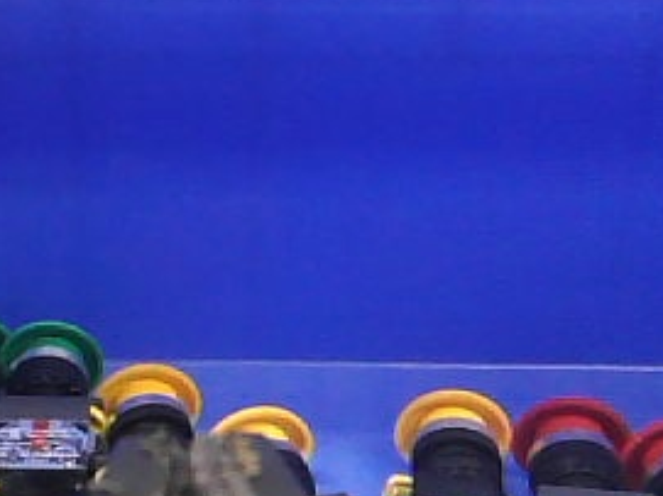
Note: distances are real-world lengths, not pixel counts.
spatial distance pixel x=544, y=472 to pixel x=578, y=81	5.3 inches
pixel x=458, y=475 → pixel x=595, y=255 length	4.8 inches
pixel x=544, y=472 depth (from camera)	15.3 inches
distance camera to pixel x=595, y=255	18.1 inches
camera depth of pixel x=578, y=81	16.8 inches
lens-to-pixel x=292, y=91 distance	16.4 inches
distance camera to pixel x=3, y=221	16.8 inches
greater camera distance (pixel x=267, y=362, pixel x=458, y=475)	pixel x=267, y=362
